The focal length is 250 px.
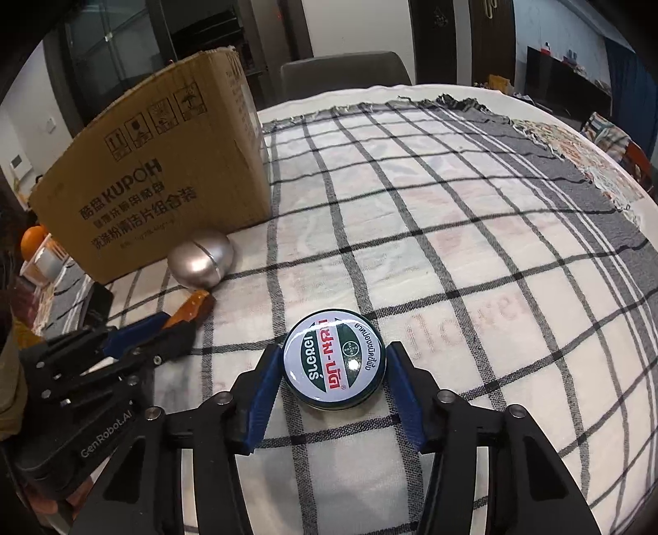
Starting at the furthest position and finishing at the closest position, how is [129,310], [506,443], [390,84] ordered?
1. [390,84]
2. [129,310]
3. [506,443]

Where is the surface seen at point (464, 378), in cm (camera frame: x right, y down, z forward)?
(6.8, 4.8, 11.1)

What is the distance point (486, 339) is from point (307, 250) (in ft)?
0.428

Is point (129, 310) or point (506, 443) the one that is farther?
point (129, 310)

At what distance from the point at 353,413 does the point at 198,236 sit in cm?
15.9

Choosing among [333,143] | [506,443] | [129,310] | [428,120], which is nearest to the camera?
[506,443]

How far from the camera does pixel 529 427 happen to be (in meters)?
0.051

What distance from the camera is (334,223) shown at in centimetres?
19.2

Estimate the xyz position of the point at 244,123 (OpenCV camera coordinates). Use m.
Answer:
(-0.065, -0.119, 0.153)

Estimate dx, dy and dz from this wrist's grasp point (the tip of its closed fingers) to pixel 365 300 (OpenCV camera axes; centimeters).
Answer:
(1.8, -2.7, 1.9)

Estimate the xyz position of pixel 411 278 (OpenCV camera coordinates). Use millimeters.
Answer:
(49, -3, 152)

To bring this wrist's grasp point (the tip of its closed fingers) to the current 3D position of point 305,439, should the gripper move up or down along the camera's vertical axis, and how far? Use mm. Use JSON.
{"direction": "down", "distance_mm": 39}

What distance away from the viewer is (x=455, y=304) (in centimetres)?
13.7

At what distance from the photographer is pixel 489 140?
0.859 feet

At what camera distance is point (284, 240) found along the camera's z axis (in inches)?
7.44

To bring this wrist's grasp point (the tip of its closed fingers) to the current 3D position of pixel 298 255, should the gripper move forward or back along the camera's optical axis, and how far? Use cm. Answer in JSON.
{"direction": "forward", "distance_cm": 4.9}

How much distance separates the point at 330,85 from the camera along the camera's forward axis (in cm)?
52.6

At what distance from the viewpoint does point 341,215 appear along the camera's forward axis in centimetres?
19.7

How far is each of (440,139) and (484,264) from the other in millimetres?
212

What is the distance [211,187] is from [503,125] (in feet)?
1.482

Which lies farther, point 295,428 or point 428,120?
point 428,120

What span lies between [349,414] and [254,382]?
0.172 feet

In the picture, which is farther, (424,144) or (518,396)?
(424,144)

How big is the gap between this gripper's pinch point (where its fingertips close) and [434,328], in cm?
5.6

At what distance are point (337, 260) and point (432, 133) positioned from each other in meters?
0.255

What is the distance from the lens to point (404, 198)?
0.652ft

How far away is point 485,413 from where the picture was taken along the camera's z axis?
64 mm
